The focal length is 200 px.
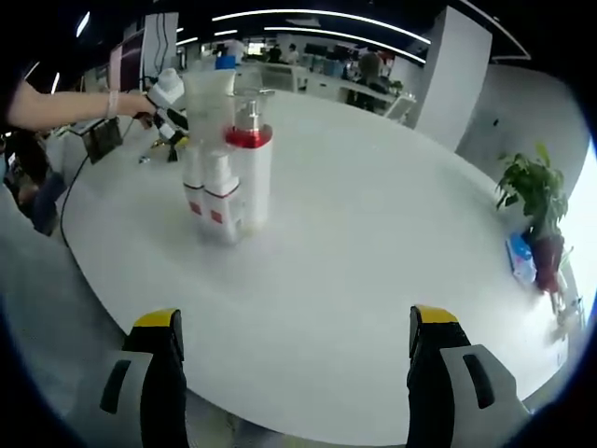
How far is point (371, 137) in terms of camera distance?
0.571m

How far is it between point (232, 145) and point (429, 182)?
1.636ft

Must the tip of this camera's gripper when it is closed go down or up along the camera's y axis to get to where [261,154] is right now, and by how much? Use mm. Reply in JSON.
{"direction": "up", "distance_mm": 120}

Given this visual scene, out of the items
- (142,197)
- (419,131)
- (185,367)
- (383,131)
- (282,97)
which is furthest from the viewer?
(419,131)

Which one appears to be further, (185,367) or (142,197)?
(142,197)

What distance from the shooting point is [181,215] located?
252 millimetres

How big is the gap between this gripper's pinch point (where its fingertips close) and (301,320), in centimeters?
6.7

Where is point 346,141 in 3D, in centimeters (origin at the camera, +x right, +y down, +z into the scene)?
(14.1, -23.2, 50.1)

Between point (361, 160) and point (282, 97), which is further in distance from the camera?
point (282, 97)

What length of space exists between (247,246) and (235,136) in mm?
129

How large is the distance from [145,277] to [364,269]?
269mm

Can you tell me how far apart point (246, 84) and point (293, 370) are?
2.726m

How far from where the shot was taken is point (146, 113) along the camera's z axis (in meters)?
0.275

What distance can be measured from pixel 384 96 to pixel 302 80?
1.071m

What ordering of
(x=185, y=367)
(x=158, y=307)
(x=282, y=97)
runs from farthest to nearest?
(x=282, y=97), (x=158, y=307), (x=185, y=367)

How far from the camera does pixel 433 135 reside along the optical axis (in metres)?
1.957

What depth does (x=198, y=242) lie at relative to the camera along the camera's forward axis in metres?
0.227

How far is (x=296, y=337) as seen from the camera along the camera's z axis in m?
0.169

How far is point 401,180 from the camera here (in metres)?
0.404

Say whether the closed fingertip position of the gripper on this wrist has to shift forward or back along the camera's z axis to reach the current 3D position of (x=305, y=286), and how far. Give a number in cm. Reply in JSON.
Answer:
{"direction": "forward", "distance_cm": 8.1}

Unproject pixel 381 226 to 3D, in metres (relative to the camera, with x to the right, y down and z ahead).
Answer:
(0.135, 0.002, 0.289)

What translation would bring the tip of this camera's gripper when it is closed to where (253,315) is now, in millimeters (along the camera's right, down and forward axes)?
(-53, 34, 51)

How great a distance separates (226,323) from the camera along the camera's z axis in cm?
16.8

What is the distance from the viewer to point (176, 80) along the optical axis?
254 millimetres

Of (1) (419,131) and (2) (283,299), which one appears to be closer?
(2) (283,299)

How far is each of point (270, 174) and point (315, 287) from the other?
21.8cm

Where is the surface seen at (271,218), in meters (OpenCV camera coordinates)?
(-0.032, -0.009, 0.270)
